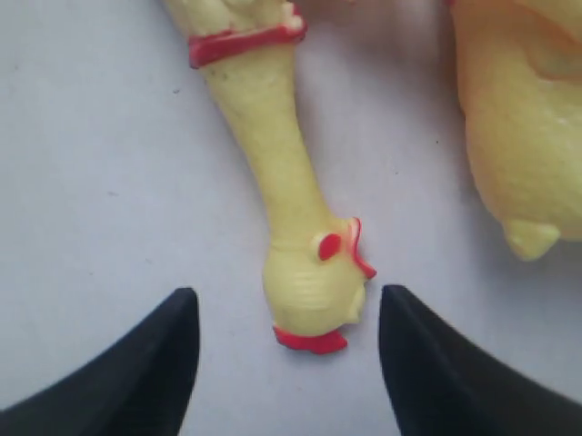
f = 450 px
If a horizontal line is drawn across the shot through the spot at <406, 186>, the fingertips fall below it.
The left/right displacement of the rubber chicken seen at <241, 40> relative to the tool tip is 0.6 inches left.
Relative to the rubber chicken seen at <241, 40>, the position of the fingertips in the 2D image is lower.
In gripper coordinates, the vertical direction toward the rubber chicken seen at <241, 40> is up.
